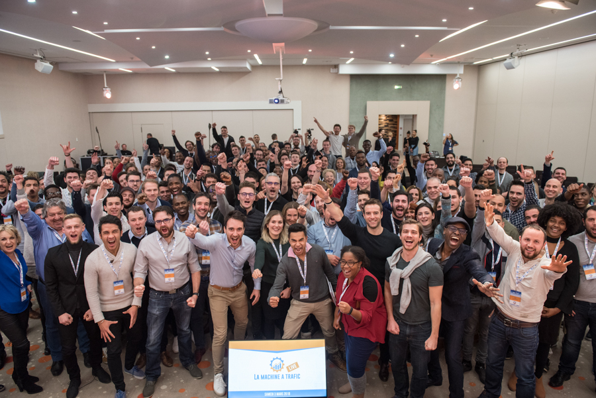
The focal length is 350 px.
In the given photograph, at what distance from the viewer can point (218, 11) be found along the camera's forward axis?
5.50 metres

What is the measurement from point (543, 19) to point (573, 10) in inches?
22.9

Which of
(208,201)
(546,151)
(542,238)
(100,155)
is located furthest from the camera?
(100,155)

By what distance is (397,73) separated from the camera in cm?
1317

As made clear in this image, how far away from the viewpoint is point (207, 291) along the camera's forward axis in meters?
3.60

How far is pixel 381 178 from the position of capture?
750 cm

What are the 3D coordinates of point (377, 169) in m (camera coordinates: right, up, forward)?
(0.95, 0.35, 4.21)

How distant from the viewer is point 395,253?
2.79 metres

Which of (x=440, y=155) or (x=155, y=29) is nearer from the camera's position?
(x=155, y=29)

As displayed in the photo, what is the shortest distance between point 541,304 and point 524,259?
36cm

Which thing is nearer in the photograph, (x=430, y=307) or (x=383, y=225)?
(x=430, y=307)

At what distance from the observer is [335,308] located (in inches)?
133

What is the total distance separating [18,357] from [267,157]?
5.51 meters

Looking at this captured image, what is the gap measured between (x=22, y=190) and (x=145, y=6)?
3.07 meters

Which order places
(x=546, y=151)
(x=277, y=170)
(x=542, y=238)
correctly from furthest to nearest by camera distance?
1. (x=546, y=151)
2. (x=277, y=170)
3. (x=542, y=238)

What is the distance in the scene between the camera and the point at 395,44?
8234mm

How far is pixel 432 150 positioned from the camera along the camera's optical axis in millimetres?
13922

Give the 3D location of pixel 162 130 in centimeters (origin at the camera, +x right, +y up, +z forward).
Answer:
(-532, 268, 1388)

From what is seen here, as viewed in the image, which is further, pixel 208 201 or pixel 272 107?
pixel 272 107

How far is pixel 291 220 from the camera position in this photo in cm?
350

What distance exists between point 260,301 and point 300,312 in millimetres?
590

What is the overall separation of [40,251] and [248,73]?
11521 mm

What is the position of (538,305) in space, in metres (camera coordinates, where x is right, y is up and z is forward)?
(1.80, -0.80, 2.65)
